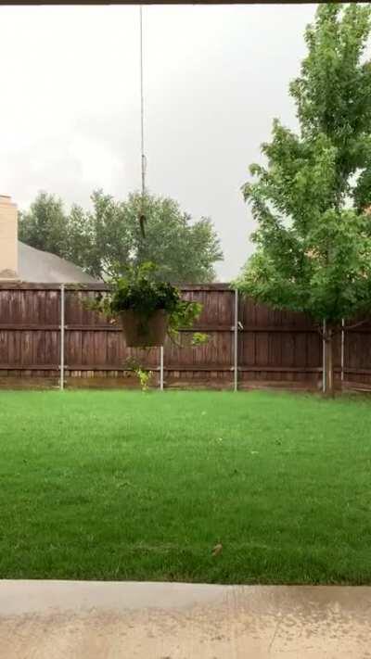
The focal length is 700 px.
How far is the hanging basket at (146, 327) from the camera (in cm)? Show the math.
Edges: (119, 322), (168, 322)
Real size ≈ 31.6 cm
Apparent size = 168 - 119 = 49 px
Distance = focal length · real size / apparent size = 700 · 31.6 / 49 = 451.4 cm
